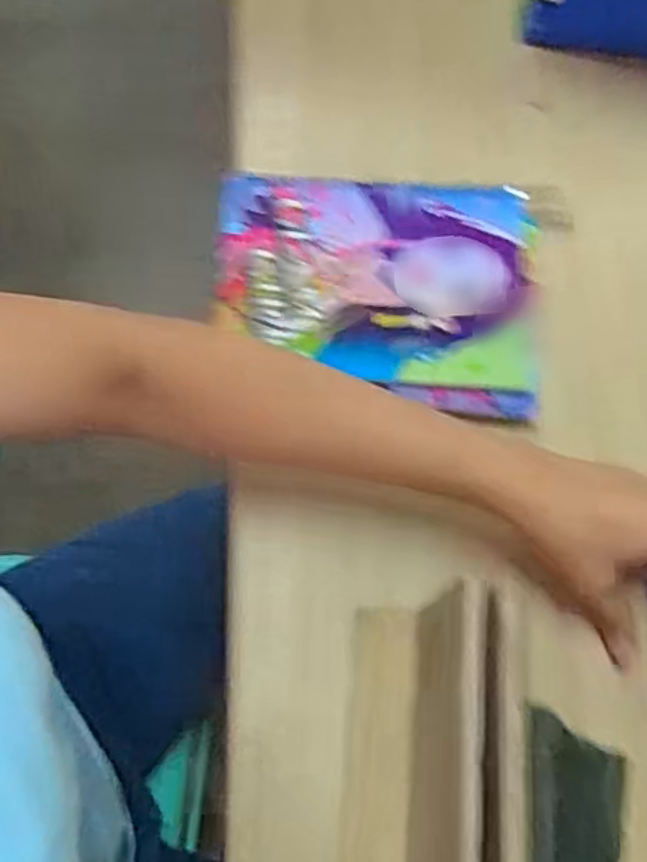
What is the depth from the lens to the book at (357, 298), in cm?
50.3
